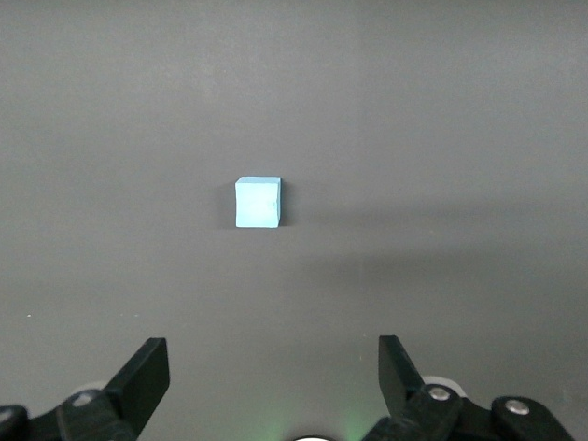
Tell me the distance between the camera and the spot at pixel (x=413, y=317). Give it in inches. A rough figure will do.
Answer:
23 inches
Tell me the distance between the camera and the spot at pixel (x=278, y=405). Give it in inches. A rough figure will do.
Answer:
25 inches
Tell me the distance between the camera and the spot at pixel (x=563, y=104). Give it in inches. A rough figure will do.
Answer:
20 inches
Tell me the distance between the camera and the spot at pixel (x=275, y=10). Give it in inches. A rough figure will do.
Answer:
19 inches
